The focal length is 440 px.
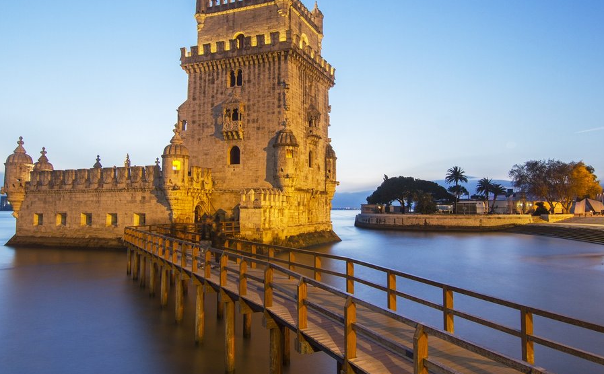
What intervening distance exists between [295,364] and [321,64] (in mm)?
31824

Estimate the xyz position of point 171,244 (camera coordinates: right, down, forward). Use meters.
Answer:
(-4.87, 2.13, 16.82)

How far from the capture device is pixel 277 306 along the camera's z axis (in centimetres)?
942

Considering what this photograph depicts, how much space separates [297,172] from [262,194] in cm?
483

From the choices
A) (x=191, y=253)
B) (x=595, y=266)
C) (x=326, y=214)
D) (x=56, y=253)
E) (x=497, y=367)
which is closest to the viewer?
(x=497, y=367)

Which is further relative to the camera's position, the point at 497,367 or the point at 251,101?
the point at 251,101

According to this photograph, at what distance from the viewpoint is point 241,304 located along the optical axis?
10.5m

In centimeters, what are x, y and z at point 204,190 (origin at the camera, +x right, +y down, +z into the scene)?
(-730, 25, 3348)

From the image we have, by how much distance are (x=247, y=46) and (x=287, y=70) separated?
3.91 meters

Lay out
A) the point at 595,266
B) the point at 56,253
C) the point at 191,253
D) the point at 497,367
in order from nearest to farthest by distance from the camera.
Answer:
the point at 497,367 → the point at 191,253 → the point at 595,266 → the point at 56,253

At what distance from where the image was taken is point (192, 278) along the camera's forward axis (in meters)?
14.0

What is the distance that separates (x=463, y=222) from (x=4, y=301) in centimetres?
5778

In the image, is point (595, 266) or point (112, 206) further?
point (112, 206)

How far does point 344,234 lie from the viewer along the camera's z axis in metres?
63.9

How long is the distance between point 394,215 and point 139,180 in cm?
4564

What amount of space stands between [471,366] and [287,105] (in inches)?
1097

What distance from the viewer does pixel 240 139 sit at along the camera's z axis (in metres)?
33.8

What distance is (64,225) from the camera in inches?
1465

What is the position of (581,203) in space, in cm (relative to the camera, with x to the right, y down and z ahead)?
(4580, 268, 7109)

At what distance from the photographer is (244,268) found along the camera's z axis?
414 inches

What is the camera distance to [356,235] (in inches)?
2440

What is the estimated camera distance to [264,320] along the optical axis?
8.99m

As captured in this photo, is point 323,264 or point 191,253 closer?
point 191,253
